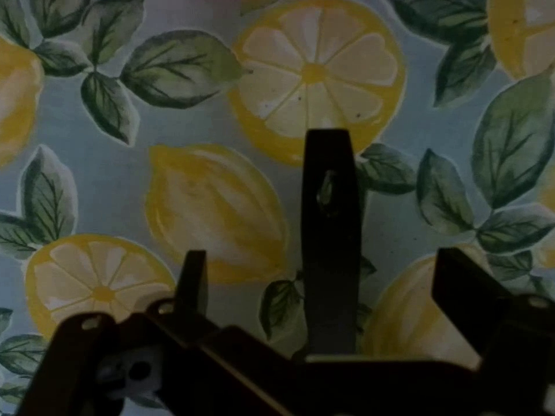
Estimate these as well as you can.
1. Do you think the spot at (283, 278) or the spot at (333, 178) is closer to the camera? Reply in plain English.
The nearer to the camera, of the spot at (283, 278) and the spot at (333, 178), is the spot at (333, 178).
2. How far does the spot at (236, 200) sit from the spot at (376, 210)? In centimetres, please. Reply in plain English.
Going straight from the spot at (376, 210) to the spot at (236, 200) covers 6.5 cm.
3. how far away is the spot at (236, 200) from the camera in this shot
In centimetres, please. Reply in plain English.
The spot at (236, 200) has a depth from the camera of 20.1 cm.
